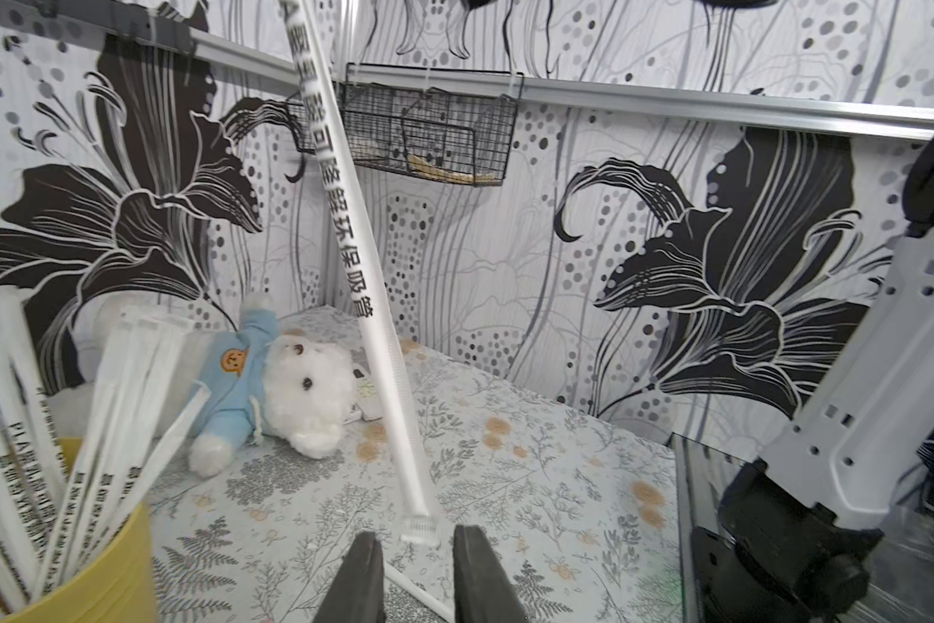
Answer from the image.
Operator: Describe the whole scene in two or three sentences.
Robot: A table with a pale floral covering stands in front of walls papered with big black and white flowers. A white stuffed animal in light blue clothes lies on the table, and a yellow container full of wrapped straws is at the left. A white wrapped straw is in the foreground above two dark gripper fingers, and part of a white and black robot arm shows at the right.
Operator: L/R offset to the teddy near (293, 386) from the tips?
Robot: 13.5 centimetres to the left to line up with the teddy near (293, 386).
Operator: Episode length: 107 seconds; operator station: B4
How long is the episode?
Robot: The episode is 107 seconds long.
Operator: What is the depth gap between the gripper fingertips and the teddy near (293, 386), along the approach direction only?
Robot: Around 30.7 centimetres to go.
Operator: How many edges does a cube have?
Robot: A cube has 12 edges.
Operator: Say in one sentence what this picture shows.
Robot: The picture shows a robot gripper's view of a flower-patterned tabletop with paper-wrapped straws, a plush toy and another robot arm nearby.
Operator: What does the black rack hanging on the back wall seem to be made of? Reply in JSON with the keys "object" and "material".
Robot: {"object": "black hanging rack", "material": "metal wire"}
